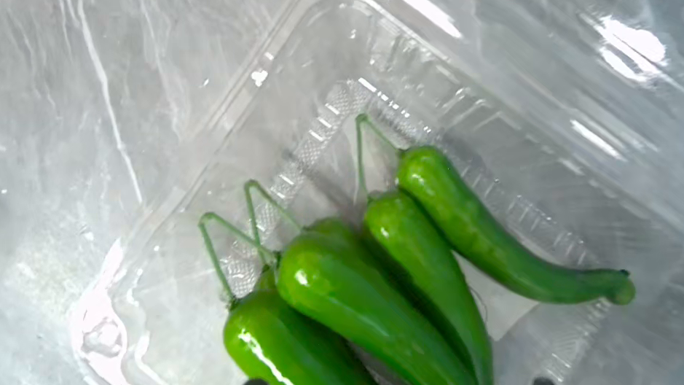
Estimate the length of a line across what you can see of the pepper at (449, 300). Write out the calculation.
Actual size: about 7.0 cm
Edges: (378, 195), (492, 362)
Apparent size = sqrt((492 - 378)^2 + (362 - 195)^2) = 202 px
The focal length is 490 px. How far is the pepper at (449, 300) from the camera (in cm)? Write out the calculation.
Depth = focal length * actual size / apparent size = 490 * 7.0 / 202 = 17.0 cm
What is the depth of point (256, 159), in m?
0.20
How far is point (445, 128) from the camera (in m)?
0.20
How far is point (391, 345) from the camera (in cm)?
15.9
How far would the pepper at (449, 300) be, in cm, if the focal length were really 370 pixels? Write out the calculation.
Depth = focal length * actual size / apparent size = 370 * 7.0 / 202 = 12.8 cm
